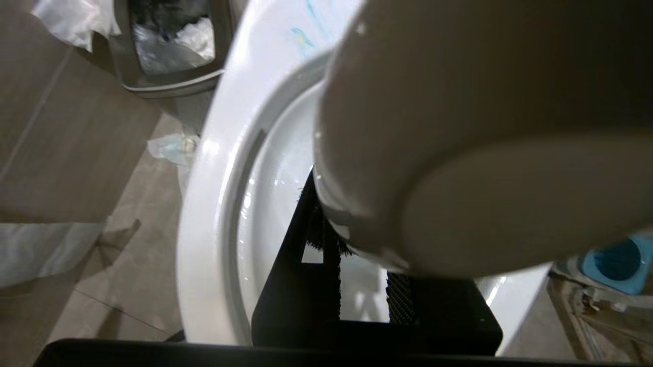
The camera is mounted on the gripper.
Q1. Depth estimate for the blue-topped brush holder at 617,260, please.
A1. About 56.2 centimeters from the camera.

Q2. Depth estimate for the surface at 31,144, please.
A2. The surface at 31,144 sits about 52.3 centimeters away.

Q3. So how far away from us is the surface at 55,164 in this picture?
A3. Maybe 57.6 centimeters.

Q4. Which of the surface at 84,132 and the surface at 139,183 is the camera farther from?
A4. Farther: the surface at 139,183

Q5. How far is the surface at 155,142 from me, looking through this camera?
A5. It's roughly 77.9 centimeters from the lens.

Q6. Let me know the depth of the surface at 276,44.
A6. Looks like 34.7 centimeters.

